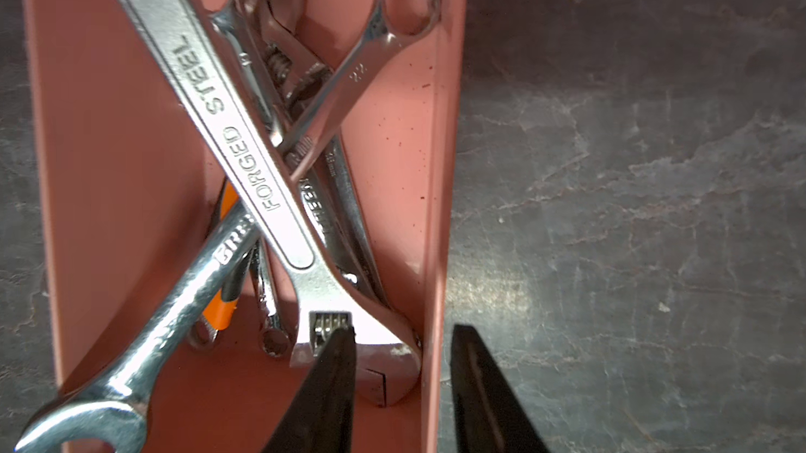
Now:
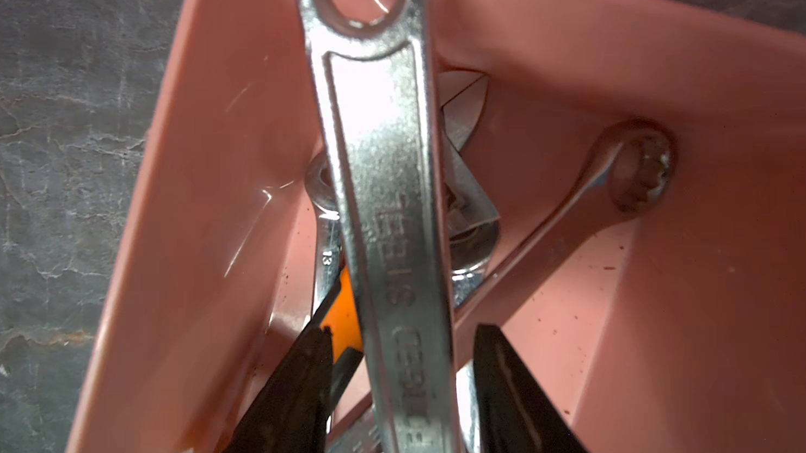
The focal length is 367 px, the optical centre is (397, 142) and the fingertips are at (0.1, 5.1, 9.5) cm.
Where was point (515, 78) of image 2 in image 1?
out of view
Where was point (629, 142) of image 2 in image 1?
out of view
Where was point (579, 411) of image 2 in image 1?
[429, 194]
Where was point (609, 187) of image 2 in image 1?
[389, 19]
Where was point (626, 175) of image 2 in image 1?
[401, 8]
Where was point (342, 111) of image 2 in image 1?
out of view
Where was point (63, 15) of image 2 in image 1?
out of view
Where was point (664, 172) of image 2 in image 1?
out of view
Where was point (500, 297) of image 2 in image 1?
[325, 114]
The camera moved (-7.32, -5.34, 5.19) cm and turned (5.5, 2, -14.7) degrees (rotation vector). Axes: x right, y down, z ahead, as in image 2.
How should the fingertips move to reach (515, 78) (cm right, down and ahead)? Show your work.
In image 1: out of view, so can't triangulate
Estimated depth ≈ 13.8 cm
Right of the camera = (x - centre x) × depth / focal length = (515 - 397) × 13.8 / 367 = 4.4 cm
Down from the camera = (y - centre y) × depth / focal length = (78 - 142) × 13.8 / 367 = -2.4 cm
From the fingertips = (right, down, depth) - fingertips = (4.4, -2.4, 13.8) - (0.1, 5.1, 9.5) = (4.3, -7.5, 4.3) cm
Would closing now pinch that exact spot? no
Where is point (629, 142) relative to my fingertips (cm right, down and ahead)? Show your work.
In image 1: out of view, so can't triangulate
Estimated depth ≈ 13.5 cm
Right of the camera = (x - centre x) × depth / focal length = (629 - 397) × 13.5 / 367 = 8.5 cm
Down from the camera = (y - centre y) × depth / focal length = (142 - 142) × 13.5 / 367 = 0.0 cm
From the fingertips = (right, down, depth) - fingertips = (8.5, 0.0, 13.5) - (0.1, 5.1, 9.5) = (8.4, -5.1, 4.0) cm
Would closing now pinch that exact spot? no
